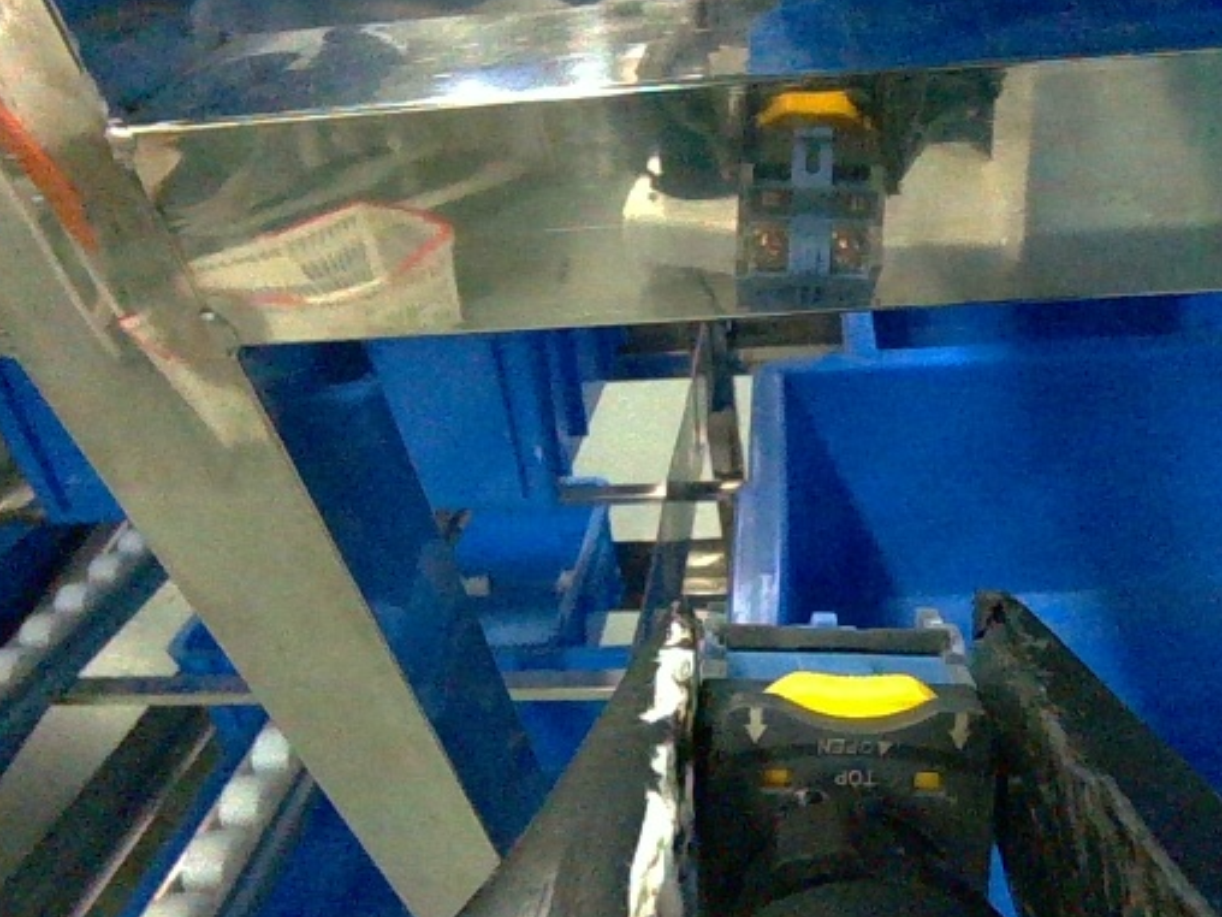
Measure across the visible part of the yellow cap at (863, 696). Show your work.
Actual size ≈ 1.5 cm
Opposite edges: (768, 694), (934, 699)
Size in pixels = √((934 − 768)² + (699 − 694)²) = 166 px
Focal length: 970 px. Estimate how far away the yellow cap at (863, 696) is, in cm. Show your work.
Distance from the camera = focal length × actual size ÷ size in pixels = 970 × 1.5 ÷ 166 = 8.8 cm
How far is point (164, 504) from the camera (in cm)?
18.1
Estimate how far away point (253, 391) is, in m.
0.169
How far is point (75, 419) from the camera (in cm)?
17.1
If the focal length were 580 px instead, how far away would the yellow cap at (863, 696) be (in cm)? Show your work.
Distance from the camera = focal length × actual size ÷ size in pixels = 580 × 1.5 ÷ 166 = 5.2 cm
